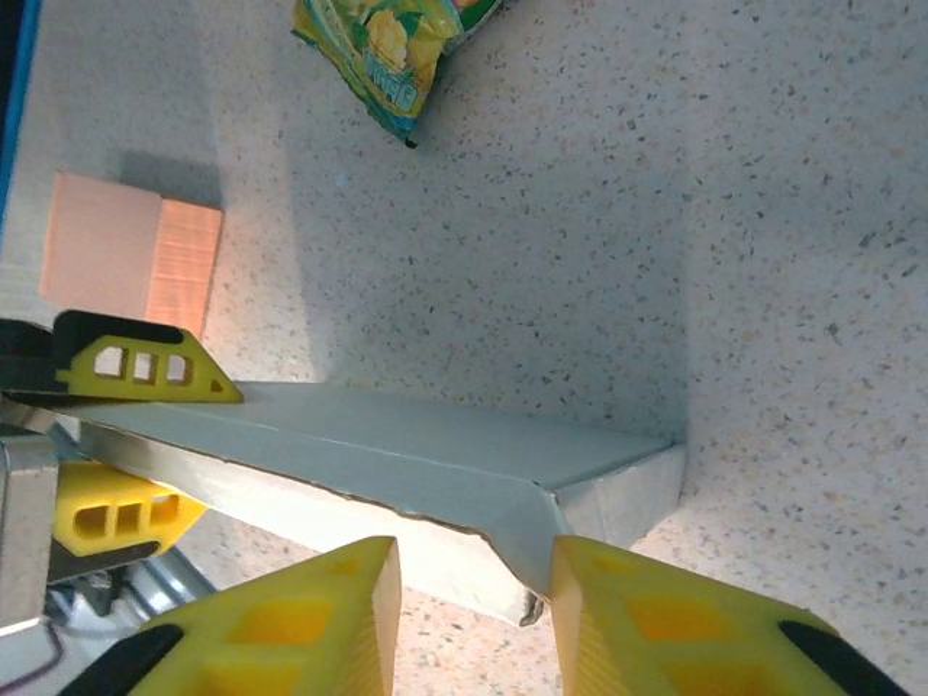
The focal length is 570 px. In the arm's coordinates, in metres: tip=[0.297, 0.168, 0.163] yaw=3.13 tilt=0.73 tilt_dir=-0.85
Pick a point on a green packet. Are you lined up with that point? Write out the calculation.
Green packet: pixel (384, 44)
Where the gripper would land if lowered straight down: (516, 542)
Error right in the image ≈ -0.111 m
Error up in the image ≈ 0.186 m
Image right, in the arm's axes = (cos(yaw), sin(yaw)) = (cos(3.13), sin(3.13)) = (-1.000, 0.012)
Image up, in the arm's axes = (-sin(yaw), cos(yaw)) = (-0.012, -1.000)
Move = error right × image right + error up × image up = -0.111 × (-1.000, 0.012) + 0.186 × (-0.012, -1.000) = (0.109, -0.187) m
New position = tip + move = (0.297, 0.168) + (0.109, -0.187) = (0.406, -0.019) m
Distance to move = √(0.109² + (-0.187)²) = 0.216 m
Lined up (within 0.02 m)? 0.216 ≥ 0.02, so no
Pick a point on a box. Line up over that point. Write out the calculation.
Box: pixel (131, 253)
Where the gripper would land if lowered straight down: (516, 542)
Error right in the image ≈ -0.324 m
Error up in the image ≈ 0.118 m
Image right, in the arm's axes = (cos(yaw), sin(yaw)) = (cos(3.13), sin(3.13)) = (-1.000, 0.012)
Image up, in the arm's axes = (-sin(yaw), cos(yaw)) = (-0.012, -1.000)
Move = error right × image right + error up × image up = -0.324 × (-1.000, 0.012) + 0.118 × (-0.012, -1.000) = (0.323, -0.122) m
New position = tip + move = (0.297, 0.168) + (0.323, -0.122) = (0.620, 0.046) m
Distance to move = √(0.323² + (-0.122)²) = 0.345 m
Lined up before the move (within 0.02 m)? 0.345 ≥ 0.02, so no
